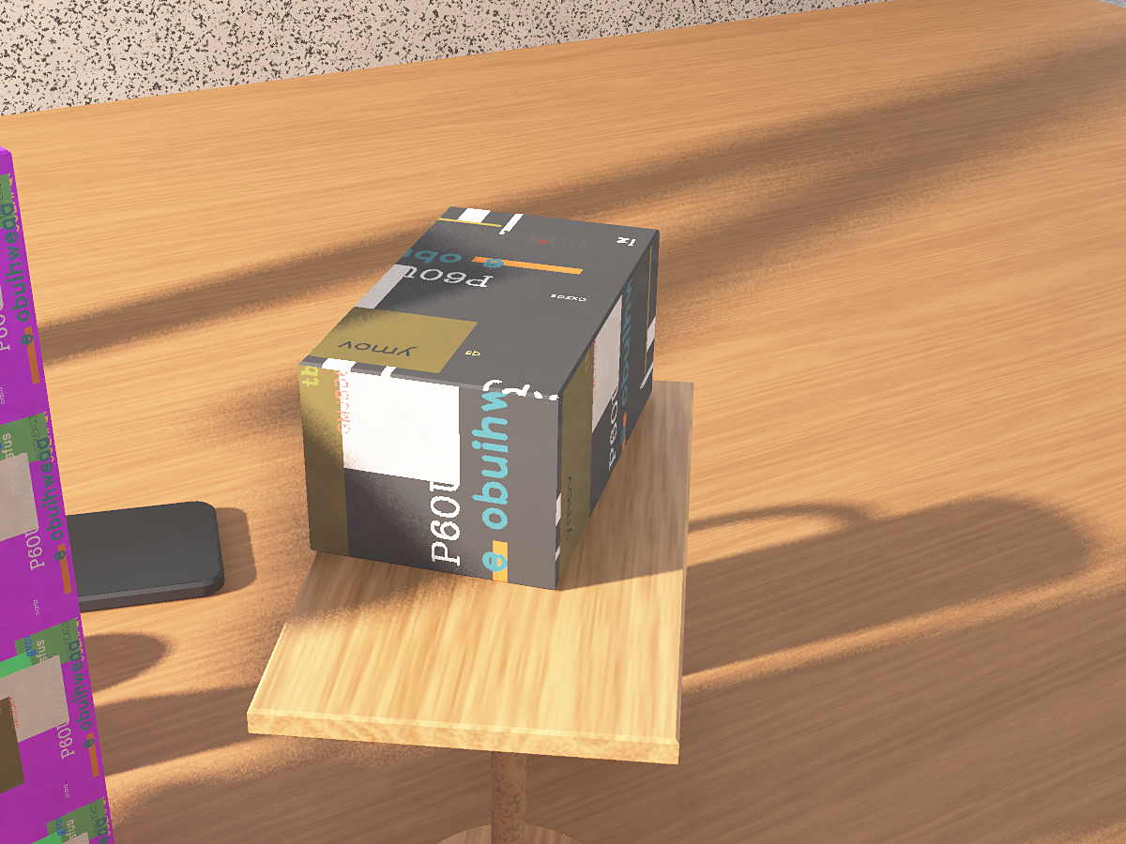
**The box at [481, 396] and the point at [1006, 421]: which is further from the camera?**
I think the point at [1006, 421].

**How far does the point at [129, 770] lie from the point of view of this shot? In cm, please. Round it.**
Approximately 61 cm.

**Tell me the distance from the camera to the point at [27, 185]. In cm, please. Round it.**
I'd estimate 118 cm.

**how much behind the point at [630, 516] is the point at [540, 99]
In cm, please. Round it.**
Close to 93 cm.

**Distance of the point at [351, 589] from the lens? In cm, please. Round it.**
Around 44 cm.

